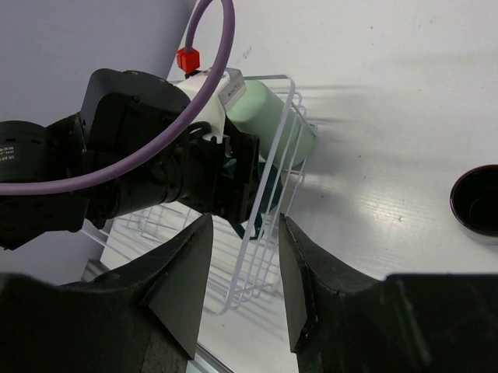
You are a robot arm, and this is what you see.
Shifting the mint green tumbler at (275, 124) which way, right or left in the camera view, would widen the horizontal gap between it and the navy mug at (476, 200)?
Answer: Left.
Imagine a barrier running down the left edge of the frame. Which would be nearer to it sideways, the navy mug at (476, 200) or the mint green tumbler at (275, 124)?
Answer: The mint green tumbler.
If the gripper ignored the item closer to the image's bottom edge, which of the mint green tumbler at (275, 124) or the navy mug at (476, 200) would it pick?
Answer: The mint green tumbler.
